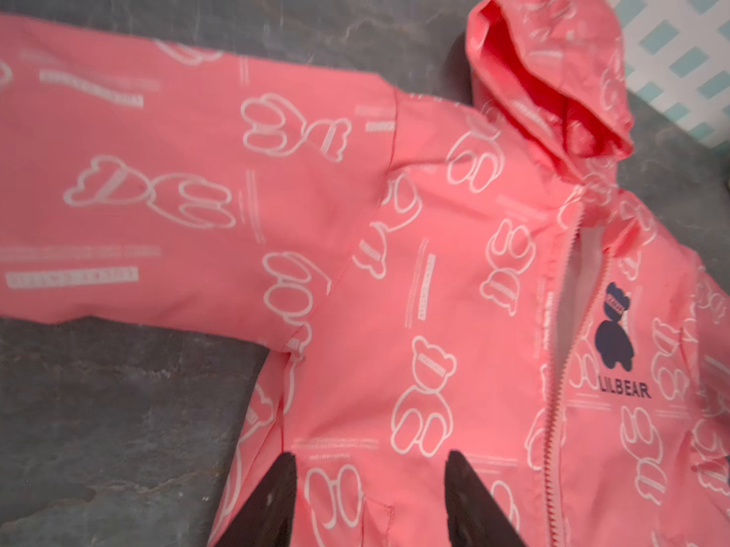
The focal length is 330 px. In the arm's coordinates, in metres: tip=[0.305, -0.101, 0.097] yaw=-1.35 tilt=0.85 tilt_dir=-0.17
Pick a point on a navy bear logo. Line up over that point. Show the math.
Navy bear logo: pixel (612, 341)
Where the gripper would land: (301, 439)
Gap right in the picture ≈ 0.258 m
Gap up in the picture ≈ 0.060 m
Picture right, in the arm's axes = (cos(yaw), sin(yaw)) = (cos(-1.35), sin(-1.35)) = (0.219, -0.976)
Picture up, in the arm's axes = (-sin(yaw), cos(yaw)) = (0.976, 0.219)
Move = gap right * picture right + gap up * picture up = 0.258 * (0.219, -0.976) + 0.060 * (0.976, 0.219) = (0.115, -0.239) m
Goal = tip + move = (0.305, -0.101) + (0.115, -0.239) = (0.420, -0.340) m
Distance to move = sqrt(0.115^2 + (-0.239)^2) = 0.265 m
Lined up before the move (within 0.02 m)? 0.265 >= 0.02, so no
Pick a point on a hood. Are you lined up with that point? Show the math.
Hood: pixel (543, 47)
Where the gripper would land: (301, 439)
Gap right in the picture ≈ 0.171 m
Gap up in the picture ≈ 0.271 m
Picture right, in the arm's axes = (cos(yaw), sin(yaw)) = (cos(-1.35), sin(-1.35)) = (0.219, -0.976)
Picture up, in the arm's axes = (-sin(yaw), cos(yaw)) = (0.976, 0.219)
Move = gap right * picture right + gap up * picture up = 0.171 * (0.219, -0.976) + 0.271 * (0.976, 0.219) = (0.302, -0.108) m
Goal = tip + move = (0.305, -0.101) + (0.302, -0.108) = (0.607, -0.209) m
Distance to move = sqrt(0.302^2 + (-0.108)^2) = 0.321 m
Lined up (within 0.02 m)? 0.321 >= 0.02, so no
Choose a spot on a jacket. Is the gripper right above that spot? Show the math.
Jacket: pixel (478, 307)
Where the gripper would land: (301, 439)
Gap right in the picture ≈ 0.119 m
Gap up in the picture ≈ 0.075 m
Picture right, in the arm's axes = (cos(yaw), sin(yaw)) = (cos(-1.35), sin(-1.35)) = (0.219, -0.976)
Picture up, in the arm's axes = (-sin(yaw), cos(yaw)) = (0.976, 0.219)
Move = gap right * picture right + gap up * picture up = 0.119 * (0.219, -0.976) + 0.075 * (0.976, 0.219) = (0.099, -0.100) m
Goal = tip + move = (0.305, -0.101) + (0.099, -0.100) = (0.404, -0.201) m
Distance to move = sqrt(0.099^2 + (-0.100)^2) = 0.141 m
Lined up (within 0.02 m)? 0.141 >= 0.02, so no
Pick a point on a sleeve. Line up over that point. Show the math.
Sleeve: pixel (121, 178)
Where the gripper would land: (301, 439)
Gap right in the picture ≈ -0.094 m
Gap up in the picture ≈ 0.112 m
Picture right, in the arm's axes = (cos(yaw), sin(yaw)) = (cos(-1.35), sin(-1.35)) = (0.219, -0.976)
Picture up, in the arm's axes = (-sin(yaw), cos(yaw)) = (0.976, 0.219)
Move = gap right * picture right + gap up * picture up = -0.094 * (0.219, -0.976) + 0.112 * (0.976, 0.219) = (0.089, 0.116) m
Goal = tip + move = (0.305, -0.101) + (0.089, 0.116) = (0.394, 0.015) m
Distance to move = sqrt(0.089^2 + 0.116^2) = 0.146 m
Lined up before the move (within 0.02 m)? 0.146 >= 0.02, so no
